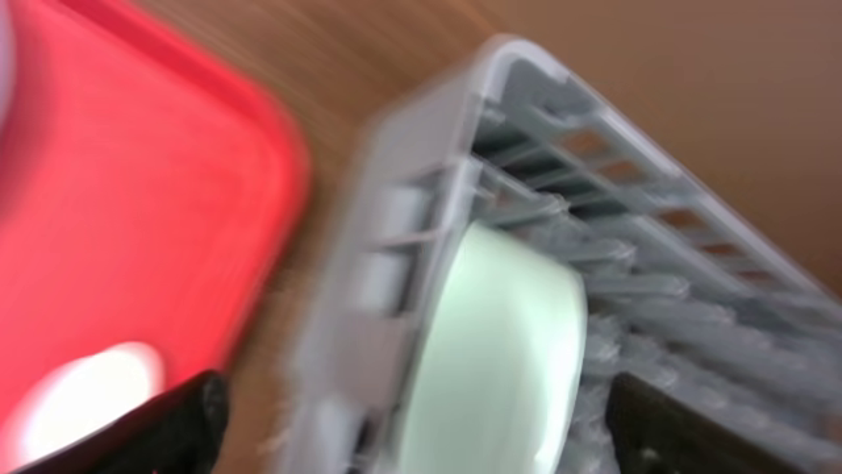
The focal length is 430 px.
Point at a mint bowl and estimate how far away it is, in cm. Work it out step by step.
Location: (507, 349)
Endpoints: (425, 346), (576, 385)
Apparent size = sqrt((576 - 425)**2 + (385 - 346)**2) = 156 px
True size ~ 5.2 cm
Depth = focal length * true size / apparent size = 430 * 5.2 / 156 = 14.3 cm
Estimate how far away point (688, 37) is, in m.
0.341
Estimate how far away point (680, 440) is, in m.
0.069
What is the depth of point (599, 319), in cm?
32.0
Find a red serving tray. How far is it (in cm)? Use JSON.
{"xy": [132, 173], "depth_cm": 18.2}
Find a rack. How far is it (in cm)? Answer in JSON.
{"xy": [383, 263], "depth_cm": 17.1}
